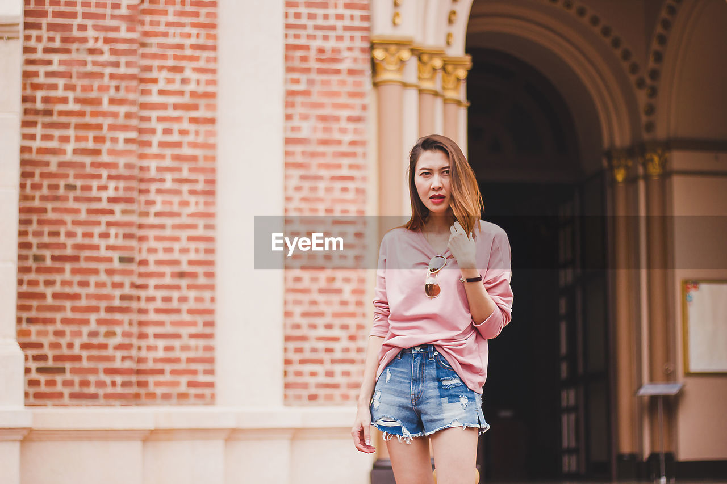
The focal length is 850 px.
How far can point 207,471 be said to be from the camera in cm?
552

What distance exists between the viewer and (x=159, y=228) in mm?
5699

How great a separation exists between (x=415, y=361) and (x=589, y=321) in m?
7.24

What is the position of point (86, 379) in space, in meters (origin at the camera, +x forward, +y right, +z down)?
(5.53, -1.80, 0.89)

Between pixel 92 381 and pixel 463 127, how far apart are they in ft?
10.6

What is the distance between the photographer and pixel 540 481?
30.3 ft

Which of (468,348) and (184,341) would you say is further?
(184,341)

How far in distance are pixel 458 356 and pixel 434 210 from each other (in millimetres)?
478

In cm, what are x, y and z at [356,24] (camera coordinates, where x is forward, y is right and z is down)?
(604, -5, -155)

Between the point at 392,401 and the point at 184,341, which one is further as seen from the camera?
the point at 184,341

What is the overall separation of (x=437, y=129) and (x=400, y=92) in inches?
17.7

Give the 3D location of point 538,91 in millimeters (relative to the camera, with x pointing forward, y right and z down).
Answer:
(9797, 2009, -1738)

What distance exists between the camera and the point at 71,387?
5504mm

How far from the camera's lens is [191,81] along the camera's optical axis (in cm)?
582

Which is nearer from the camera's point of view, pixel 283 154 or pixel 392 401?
pixel 392 401

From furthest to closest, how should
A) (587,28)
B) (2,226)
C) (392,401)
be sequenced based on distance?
1. (587,28)
2. (2,226)
3. (392,401)

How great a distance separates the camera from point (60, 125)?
5684 mm

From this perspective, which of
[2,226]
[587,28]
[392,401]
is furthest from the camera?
[587,28]

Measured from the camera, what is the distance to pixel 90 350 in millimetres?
5551

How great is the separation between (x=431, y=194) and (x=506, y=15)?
658cm

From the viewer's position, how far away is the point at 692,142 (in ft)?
29.1

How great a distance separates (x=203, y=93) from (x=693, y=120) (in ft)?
18.1

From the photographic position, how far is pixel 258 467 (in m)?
5.61
